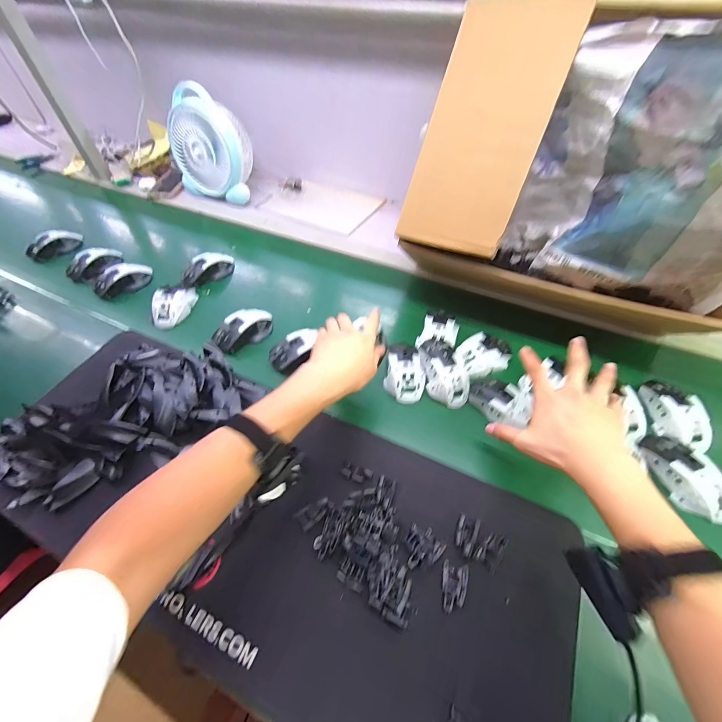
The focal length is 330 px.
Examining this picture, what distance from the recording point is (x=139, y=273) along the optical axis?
28.67 inches

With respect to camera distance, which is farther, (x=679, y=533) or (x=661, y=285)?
(x=661, y=285)

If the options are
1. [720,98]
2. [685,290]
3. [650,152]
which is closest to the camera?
[720,98]

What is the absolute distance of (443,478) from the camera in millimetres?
435

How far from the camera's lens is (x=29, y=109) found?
1.44 m

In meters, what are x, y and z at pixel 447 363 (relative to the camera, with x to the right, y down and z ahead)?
(0.134, 0.003, 0.510)

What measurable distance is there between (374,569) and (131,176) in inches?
53.66

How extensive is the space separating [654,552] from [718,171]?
0.41 m

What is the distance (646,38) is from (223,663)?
0.85 m

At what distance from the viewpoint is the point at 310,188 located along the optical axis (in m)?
1.01

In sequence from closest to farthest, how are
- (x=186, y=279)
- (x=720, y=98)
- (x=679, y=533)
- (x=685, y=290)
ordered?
(x=679, y=533) → (x=720, y=98) → (x=685, y=290) → (x=186, y=279)

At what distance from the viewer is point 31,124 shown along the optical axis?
4.742ft

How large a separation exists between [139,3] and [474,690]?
1536mm

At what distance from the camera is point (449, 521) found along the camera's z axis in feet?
1.34

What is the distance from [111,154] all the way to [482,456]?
1589 mm

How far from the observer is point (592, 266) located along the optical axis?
1.730 feet

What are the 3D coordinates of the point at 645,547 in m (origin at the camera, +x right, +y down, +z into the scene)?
(0.220, 0.143, 0.252)

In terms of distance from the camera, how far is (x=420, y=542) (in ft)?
1.26

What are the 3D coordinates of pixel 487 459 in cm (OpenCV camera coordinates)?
(19.2, 14.9, 49.8)

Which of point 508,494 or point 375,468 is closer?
point 508,494

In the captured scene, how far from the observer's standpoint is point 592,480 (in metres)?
0.31

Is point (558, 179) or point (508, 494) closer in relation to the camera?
point (508, 494)

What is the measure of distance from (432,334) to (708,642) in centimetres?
45.2
